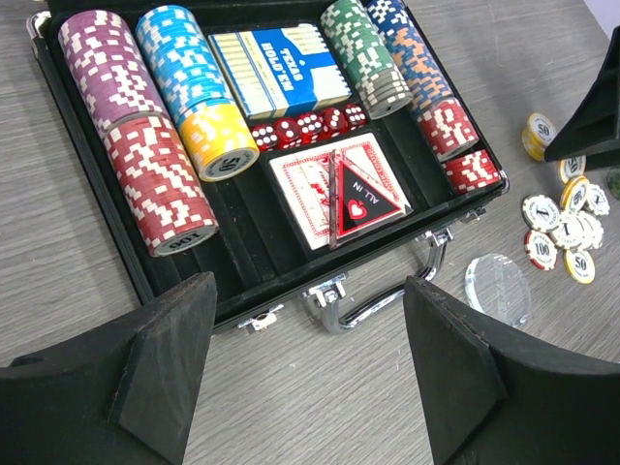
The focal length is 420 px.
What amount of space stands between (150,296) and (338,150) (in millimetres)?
157

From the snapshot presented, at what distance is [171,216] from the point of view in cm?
21.3

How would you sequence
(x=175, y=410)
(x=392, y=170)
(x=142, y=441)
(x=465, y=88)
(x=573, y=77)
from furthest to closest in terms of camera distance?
(x=573, y=77) → (x=465, y=88) → (x=392, y=170) → (x=175, y=410) → (x=142, y=441)

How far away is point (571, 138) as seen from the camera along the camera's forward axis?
1.234 ft

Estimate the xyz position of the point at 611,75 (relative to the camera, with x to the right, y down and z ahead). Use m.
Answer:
(0.254, -0.132, 0.345)

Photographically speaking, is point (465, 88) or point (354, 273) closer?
point (354, 273)

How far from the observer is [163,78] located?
251 mm

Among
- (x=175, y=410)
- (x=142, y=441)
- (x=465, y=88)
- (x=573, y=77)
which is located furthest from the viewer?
(x=573, y=77)

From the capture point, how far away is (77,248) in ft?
0.769

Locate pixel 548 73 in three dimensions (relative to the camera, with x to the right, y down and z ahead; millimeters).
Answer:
(291, -195, 503)

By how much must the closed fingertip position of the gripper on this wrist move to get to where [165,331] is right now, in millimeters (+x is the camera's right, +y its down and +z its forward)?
(-34, 6, -47)

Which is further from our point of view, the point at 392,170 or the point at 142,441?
the point at 392,170

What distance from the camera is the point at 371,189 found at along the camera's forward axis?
28.9 centimetres

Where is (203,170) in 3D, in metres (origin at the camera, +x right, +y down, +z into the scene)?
(-0.062, -0.037, 0.247)

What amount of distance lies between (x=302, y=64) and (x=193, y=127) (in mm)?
110

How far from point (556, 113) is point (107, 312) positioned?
0.503 meters

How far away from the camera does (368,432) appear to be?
0.265 meters

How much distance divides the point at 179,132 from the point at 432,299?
7.55 inches

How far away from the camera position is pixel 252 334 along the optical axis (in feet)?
0.844

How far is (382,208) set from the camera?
0.937 feet

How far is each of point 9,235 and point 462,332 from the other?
23.6cm

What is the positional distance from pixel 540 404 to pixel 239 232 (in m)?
0.221

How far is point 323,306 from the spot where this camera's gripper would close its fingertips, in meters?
0.103

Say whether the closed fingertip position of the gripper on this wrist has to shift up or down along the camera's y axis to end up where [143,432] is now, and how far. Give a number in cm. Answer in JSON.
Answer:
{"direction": "down", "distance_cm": 2.5}

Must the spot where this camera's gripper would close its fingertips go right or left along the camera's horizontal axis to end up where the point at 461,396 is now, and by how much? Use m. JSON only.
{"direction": "right", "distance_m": 0.035}

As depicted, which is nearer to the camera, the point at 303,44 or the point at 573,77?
the point at 303,44

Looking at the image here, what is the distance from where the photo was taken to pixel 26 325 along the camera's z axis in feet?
0.700
